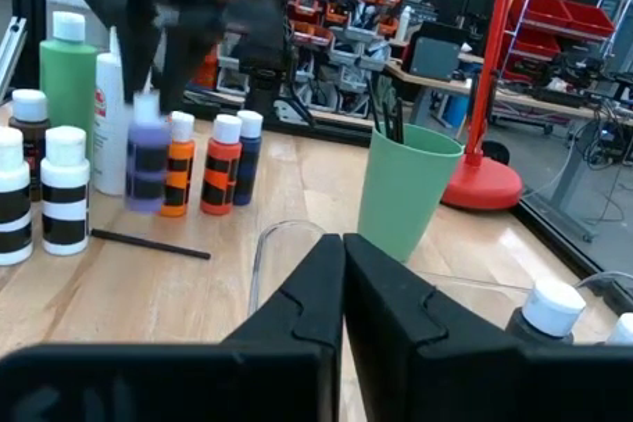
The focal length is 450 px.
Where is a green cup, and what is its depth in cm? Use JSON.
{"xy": [410, 170], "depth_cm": 39.7}
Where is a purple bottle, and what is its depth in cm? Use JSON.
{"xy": [150, 131], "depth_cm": 35.7}
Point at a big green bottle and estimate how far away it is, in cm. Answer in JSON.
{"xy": [67, 54], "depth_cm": 41.2}
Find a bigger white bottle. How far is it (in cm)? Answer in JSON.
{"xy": [110, 115], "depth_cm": 41.0}
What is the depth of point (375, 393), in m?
0.077
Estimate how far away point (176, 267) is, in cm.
37.3
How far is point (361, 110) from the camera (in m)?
2.307
